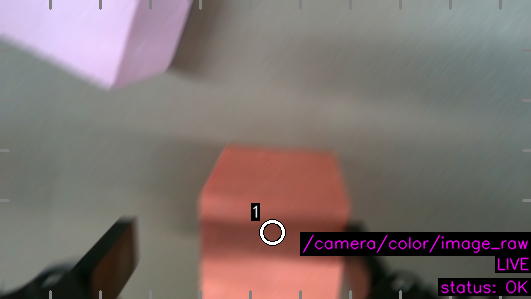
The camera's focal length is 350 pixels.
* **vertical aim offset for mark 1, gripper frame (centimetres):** 1.2 up
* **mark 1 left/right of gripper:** right
